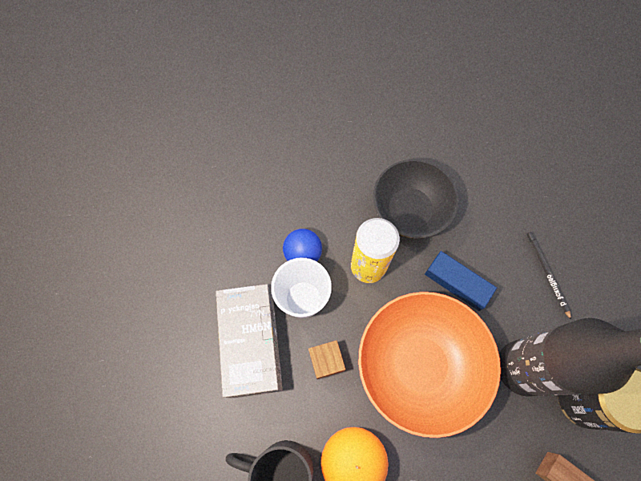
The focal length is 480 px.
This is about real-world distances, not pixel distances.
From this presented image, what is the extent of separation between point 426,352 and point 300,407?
0.623 feet

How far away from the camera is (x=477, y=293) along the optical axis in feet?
2.22

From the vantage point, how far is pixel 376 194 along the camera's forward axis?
71.7 cm

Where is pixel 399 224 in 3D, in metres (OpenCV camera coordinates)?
(0.120, -0.024, 0.734)

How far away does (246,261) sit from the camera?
723mm

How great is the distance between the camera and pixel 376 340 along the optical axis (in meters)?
0.66

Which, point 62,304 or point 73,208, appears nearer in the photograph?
point 62,304

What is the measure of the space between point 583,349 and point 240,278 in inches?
17.70

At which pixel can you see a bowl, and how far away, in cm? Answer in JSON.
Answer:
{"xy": [429, 365], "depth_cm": 66.9}

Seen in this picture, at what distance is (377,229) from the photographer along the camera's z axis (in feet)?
1.95

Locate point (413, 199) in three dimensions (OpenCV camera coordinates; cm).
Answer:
(14.4, -6.4, 74.9)

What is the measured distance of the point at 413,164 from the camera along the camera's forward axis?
0.73 meters

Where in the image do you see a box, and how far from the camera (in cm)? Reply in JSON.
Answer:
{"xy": [247, 341], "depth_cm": 61.2}

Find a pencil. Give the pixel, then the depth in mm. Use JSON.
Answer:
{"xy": [549, 274], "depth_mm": 706}

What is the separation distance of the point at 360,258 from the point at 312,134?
271 millimetres

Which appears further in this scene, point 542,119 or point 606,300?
point 542,119

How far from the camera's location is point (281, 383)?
26.01 inches

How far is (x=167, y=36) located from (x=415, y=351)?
68.0 centimetres

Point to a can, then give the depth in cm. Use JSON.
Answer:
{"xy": [606, 408], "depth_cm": 55.1}

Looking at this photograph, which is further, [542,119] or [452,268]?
[542,119]

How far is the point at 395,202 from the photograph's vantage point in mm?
748
